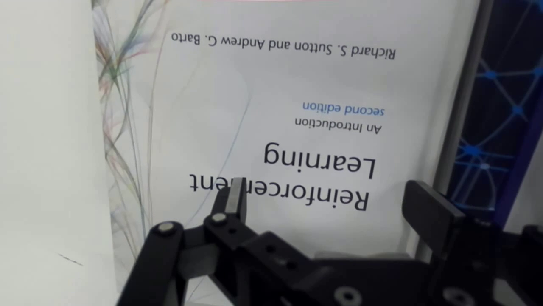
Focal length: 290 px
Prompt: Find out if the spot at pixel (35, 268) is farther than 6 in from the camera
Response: Yes.

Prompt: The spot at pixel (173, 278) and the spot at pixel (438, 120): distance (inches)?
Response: Approximately 5.4 in.

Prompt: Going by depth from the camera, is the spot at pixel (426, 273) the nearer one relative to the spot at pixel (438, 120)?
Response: Yes.

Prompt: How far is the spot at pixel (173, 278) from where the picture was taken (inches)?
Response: Approximately 3.4 in.

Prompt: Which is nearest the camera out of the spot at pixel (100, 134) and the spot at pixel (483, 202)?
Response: The spot at pixel (483, 202).

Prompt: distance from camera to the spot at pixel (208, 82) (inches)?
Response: Approximately 5.9 in.

